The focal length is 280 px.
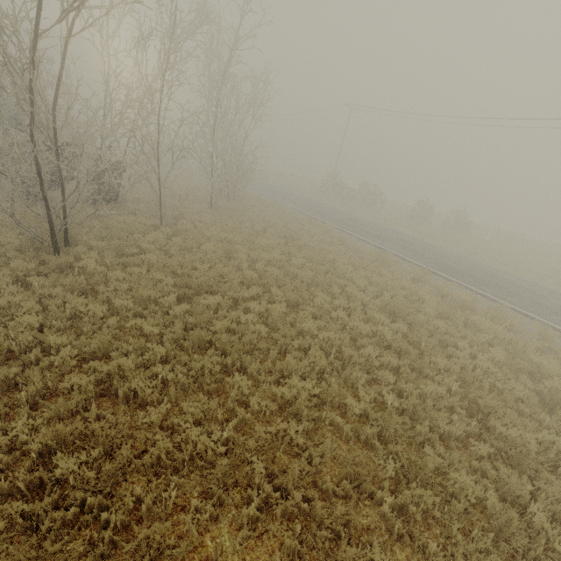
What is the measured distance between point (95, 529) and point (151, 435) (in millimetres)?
1181

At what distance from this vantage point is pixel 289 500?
4.09m

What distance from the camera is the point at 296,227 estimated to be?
1886cm

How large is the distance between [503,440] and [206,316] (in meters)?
7.36

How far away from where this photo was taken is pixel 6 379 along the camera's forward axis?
519cm

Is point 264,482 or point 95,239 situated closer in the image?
point 264,482

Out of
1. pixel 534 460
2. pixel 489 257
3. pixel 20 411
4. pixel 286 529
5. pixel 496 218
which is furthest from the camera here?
pixel 496 218

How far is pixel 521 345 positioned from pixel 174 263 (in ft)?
39.9

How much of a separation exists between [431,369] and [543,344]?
17.1ft

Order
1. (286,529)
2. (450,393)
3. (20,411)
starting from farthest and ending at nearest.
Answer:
(450,393)
(20,411)
(286,529)

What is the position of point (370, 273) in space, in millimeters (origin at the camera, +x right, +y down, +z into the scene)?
(4487, -372, 14008)

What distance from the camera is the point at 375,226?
987 inches

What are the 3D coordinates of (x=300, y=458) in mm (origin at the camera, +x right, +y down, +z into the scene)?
(322, 2916, 4586)

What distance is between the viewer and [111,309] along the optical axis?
7.55 metres

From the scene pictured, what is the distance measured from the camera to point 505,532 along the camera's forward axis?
14.3 feet

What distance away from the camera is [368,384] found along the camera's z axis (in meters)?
7.12

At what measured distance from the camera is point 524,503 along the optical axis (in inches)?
188

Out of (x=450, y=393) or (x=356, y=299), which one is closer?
(x=450, y=393)

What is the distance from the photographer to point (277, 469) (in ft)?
15.8

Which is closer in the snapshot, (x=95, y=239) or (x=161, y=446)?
(x=161, y=446)

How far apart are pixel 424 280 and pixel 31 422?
15.0 m

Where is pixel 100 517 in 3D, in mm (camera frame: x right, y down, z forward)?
(-2442, 3214, 3803)

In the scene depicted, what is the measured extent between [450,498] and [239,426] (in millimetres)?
3890
